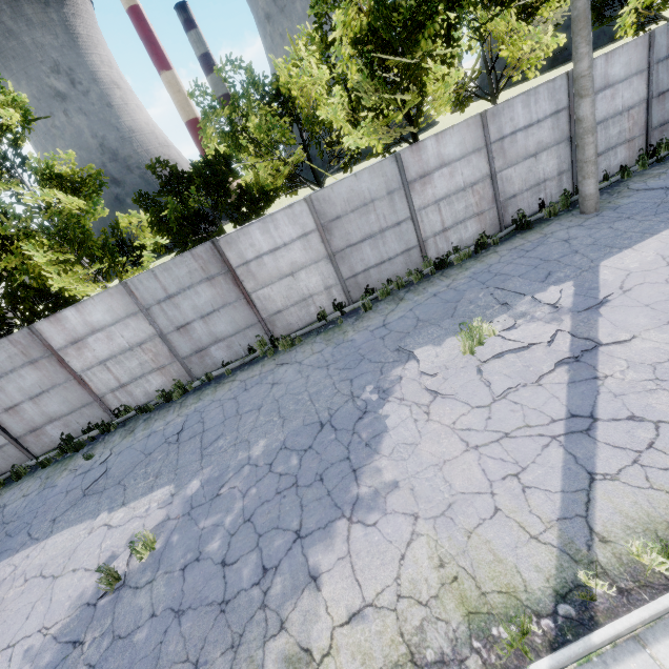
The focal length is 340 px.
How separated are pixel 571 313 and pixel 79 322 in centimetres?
1261

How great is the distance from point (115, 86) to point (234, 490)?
83343 millimetres

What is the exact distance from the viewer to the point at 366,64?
9.30 m

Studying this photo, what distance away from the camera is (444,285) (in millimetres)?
9962

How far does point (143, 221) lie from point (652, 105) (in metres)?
18.0

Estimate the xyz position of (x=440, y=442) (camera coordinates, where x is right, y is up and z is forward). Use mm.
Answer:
(1730, -1760, 5505)

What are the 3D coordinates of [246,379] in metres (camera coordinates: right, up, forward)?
(-2.59, -1.32, 9.95)

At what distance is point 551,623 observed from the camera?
3.29 metres

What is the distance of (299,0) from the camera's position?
198ft

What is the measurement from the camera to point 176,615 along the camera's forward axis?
483 cm

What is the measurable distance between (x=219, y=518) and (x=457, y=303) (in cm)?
726

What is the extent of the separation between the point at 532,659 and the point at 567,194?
12572 millimetres

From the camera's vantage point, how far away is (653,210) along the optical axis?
884 centimetres

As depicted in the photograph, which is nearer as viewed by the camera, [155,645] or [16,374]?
[155,645]

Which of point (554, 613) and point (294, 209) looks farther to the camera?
point (294, 209)

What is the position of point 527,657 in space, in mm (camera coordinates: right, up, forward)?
(1810, -3030, 3164)

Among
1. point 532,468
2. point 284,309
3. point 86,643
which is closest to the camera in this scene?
point 532,468

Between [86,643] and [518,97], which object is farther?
[518,97]

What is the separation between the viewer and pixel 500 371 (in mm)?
6271

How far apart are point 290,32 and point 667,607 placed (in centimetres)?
8478

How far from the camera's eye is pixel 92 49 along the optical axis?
195ft

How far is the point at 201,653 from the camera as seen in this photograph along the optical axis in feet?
14.1

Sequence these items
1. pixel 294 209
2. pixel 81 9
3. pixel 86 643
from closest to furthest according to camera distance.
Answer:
pixel 86 643 → pixel 294 209 → pixel 81 9
